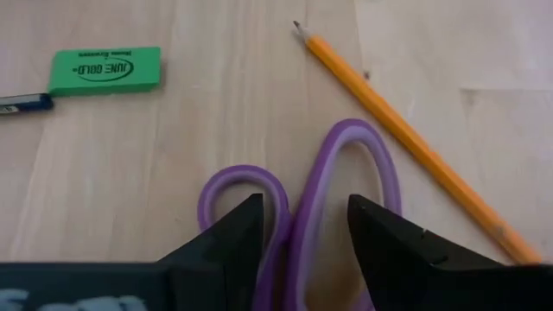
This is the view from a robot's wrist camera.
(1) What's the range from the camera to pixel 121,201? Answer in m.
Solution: Roughly 0.109 metres
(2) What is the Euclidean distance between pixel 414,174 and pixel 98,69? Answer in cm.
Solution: Roughly 14.3 centimetres
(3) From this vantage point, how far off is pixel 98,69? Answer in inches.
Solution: Roughly 4.7 inches
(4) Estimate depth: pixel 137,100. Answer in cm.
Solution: Roughly 12.2 centimetres
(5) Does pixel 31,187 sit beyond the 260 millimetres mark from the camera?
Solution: No
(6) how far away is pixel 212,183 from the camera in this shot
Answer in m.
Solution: Roughly 0.109 metres
